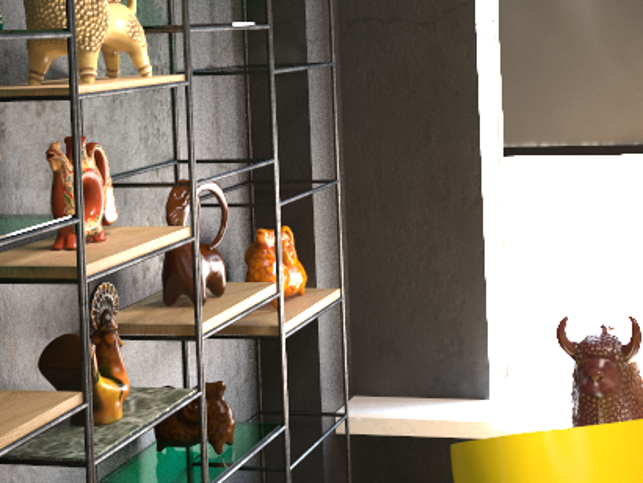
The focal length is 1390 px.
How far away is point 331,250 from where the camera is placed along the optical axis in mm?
4223

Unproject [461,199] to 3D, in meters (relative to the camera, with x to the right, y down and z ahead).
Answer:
(0.43, -0.12, 4.22)

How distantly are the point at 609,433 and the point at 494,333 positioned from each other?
1.44m

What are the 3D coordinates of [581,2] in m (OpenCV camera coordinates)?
(0.76, -0.70, 3.99)

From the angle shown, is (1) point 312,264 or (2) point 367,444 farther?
(2) point 367,444

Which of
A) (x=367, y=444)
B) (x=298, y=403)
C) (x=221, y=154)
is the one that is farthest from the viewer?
(x=367, y=444)

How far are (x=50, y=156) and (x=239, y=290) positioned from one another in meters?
0.85

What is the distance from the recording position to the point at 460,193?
422 cm

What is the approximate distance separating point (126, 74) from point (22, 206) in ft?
1.78

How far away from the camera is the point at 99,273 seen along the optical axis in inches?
105

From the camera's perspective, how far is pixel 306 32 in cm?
398

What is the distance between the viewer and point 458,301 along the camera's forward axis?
428 centimetres

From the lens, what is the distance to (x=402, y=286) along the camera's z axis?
4.33m

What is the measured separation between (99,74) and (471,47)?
1.35 meters

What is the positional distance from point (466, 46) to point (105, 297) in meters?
1.64

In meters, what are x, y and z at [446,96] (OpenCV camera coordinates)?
(0.38, -0.44, 4.18)

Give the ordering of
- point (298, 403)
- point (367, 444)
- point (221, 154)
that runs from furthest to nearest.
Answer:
point (367, 444), point (298, 403), point (221, 154)

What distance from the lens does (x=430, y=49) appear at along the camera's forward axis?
4.17 meters

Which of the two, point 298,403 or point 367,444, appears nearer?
point 298,403

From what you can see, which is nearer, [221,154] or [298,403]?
[221,154]

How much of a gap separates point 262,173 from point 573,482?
1.57 m

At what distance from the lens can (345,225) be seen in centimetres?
435

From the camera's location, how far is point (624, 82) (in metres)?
4.01
